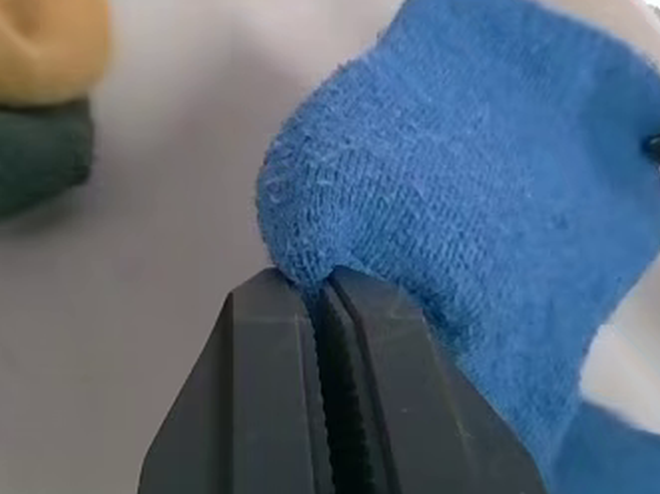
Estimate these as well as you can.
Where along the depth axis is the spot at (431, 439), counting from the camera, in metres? 0.066 meters
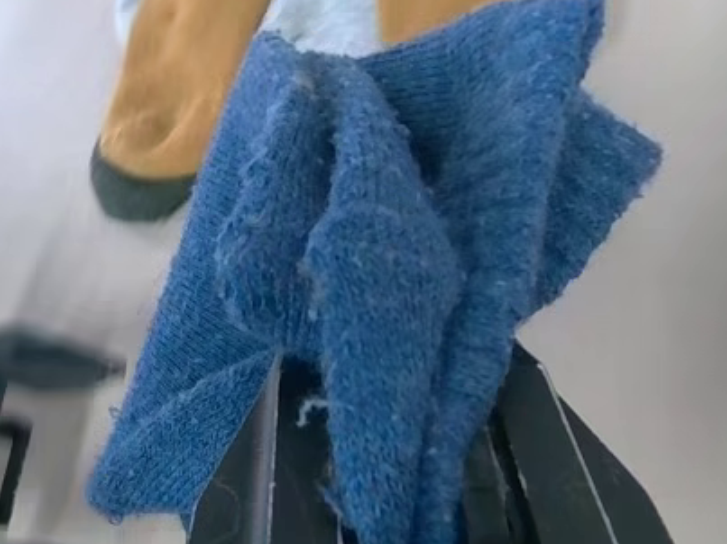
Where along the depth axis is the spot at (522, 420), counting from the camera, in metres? 0.068 meters
